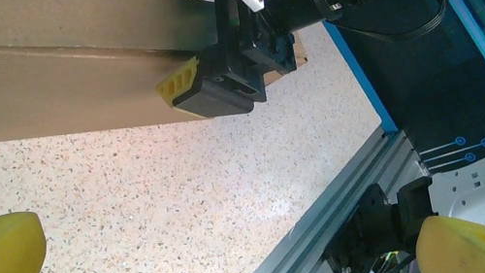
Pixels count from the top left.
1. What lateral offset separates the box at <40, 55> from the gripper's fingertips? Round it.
left 10 cm
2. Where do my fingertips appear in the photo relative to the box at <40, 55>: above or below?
below
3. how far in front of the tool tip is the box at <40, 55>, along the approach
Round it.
11 cm
